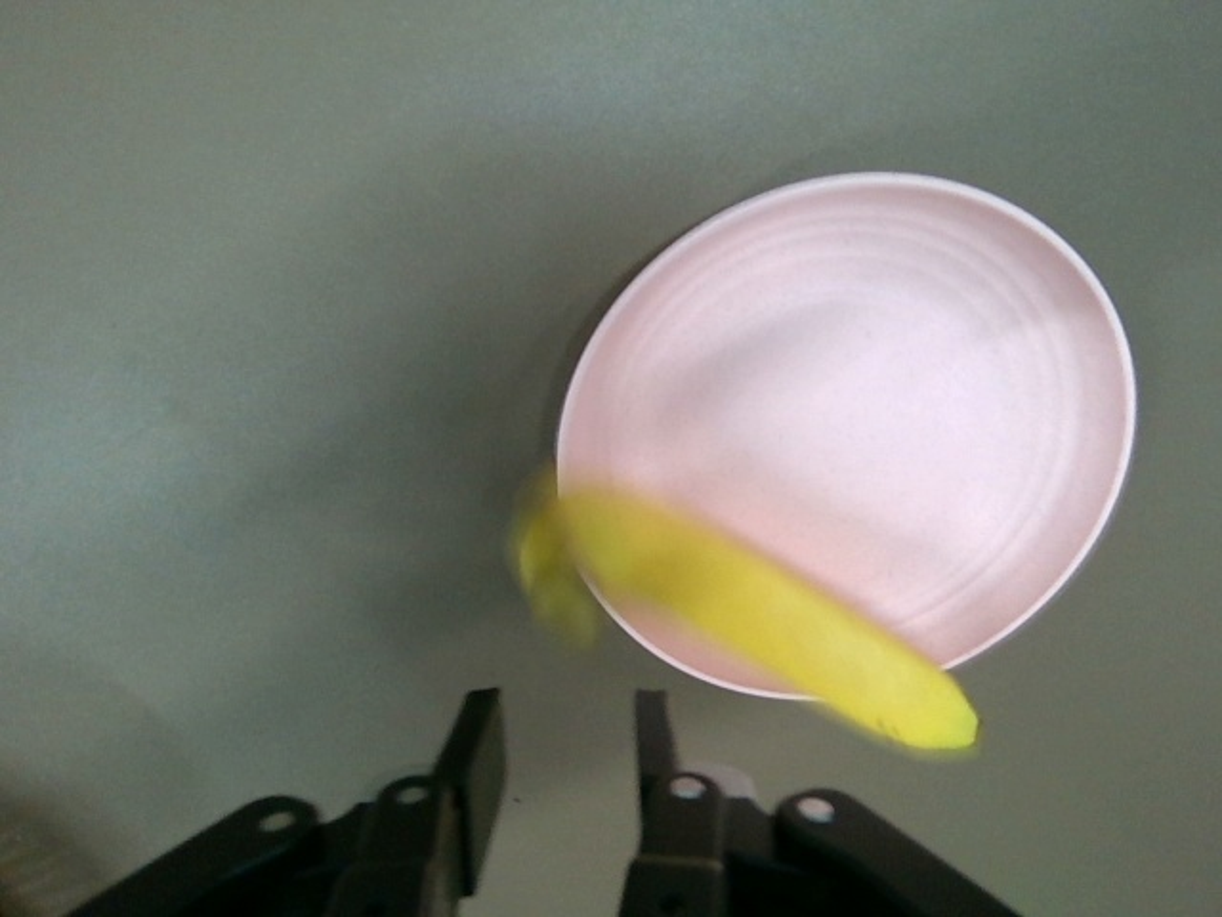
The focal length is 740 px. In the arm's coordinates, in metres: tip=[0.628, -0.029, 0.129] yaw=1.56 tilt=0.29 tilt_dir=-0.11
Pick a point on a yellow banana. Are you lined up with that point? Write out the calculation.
Yellow banana: pixel (642, 553)
Spot straight below the gripper: (591, 503)
Gap right in the picture ≈ 0.017 m
Gap up in the picture ≈ 0.013 m (as if seen from straight overhead; perspective puts the point's pixel below the landing spot)
Picture right, in the arm's axes = (cos(yaw), sin(yaw)) = (cos(1.56), sin(1.56)) = (0.011, 1.000)
Picture up, in the arm's axes = (-sin(yaw), cos(yaw)) = (-1.000, 0.011)
Move = gap right × picture right + gap up × picture up = 0.017 × (0.011, 1.000) + 0.013 × (-1.000, 0.011) = (-0.013, 0.017) m
New position = tip + move = (0.628, -0.029) + (-0.013, 0.017) = (0.615, -0.012) m
Length of the move = √((-0.013)² + 0.017²) = 0.021 m
Lined up (within 0.02 m)? 0.021 ≥ 0.02, so no
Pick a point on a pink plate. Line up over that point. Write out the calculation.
Pink plate: pixel (871, 371)
Spot straight below the gripper: (591, 503)
Gap right in the picture ≈ 0.101 m
Gap up in the picture ≈ 0.044 m
Picture right, in the arm's axes = (cos(yaw), sin(yaw)) = (cos(1.56), sin(1.56)) = (0.011, 1.000)
Picture up, in the arm's axes = (-sin(yaw), cos(yaw)) = (-1.000, 0.011)
Move = gap right × picture right + gap up × picture up = 0.101 × (0.011, 1.000) + 0.044 × (-1.000, 0.011) = (-0.043, 0.101) m
New position = tip + move = (0.628, -0.029) + (-0.043, 0.101) = (0.585, 0.072) m
Length of the move = √((-0.043)² + 0.101²) = 0.110 m
Lined up before moving (within 0.02 m)? 0.110 ≥ 0.02, so no
